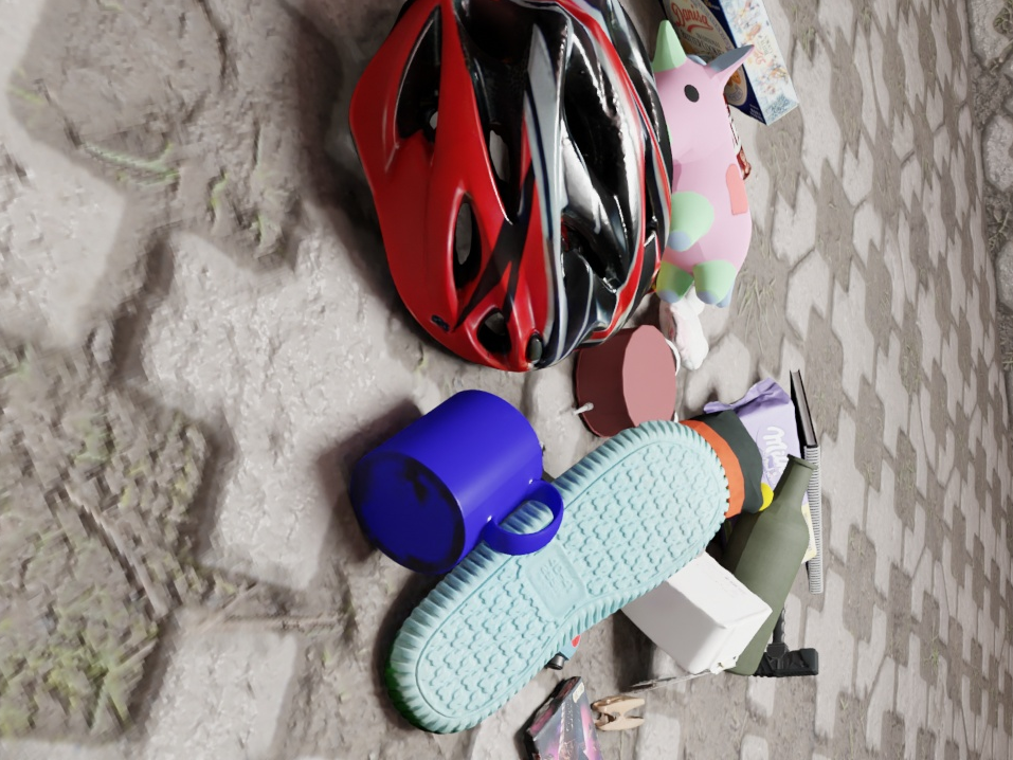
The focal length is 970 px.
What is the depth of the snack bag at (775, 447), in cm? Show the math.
Endpoints: (713, 401), (817, 555)
Actual size ≈ 18.8 cm
Size in the image = √((817 - 713)² + (555 - 401)²) = 186 px
Depth = focal length × actual size / size in the image = 970 × 18.8 / 186 = 98.0 cm
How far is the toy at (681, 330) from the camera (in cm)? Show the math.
Endpoints: (689, 289), (696, 369)
Actual size ≈ 7.4 cm
Size in the image = √((696 - 689)² + (369 - 289)²) = 80 px
Depth = focal length × actual size / size in the image = 970 × 7.4 / 80 = 89.7 cm
